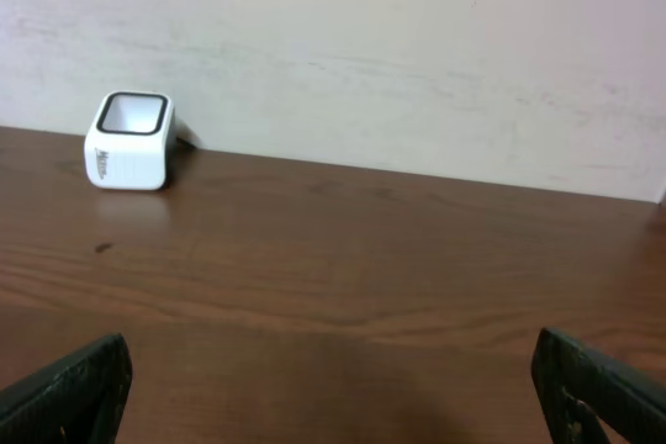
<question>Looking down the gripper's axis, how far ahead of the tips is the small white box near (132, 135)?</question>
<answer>roughly 38.3 cm</answer>
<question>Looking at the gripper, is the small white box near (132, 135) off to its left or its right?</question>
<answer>left</answer>
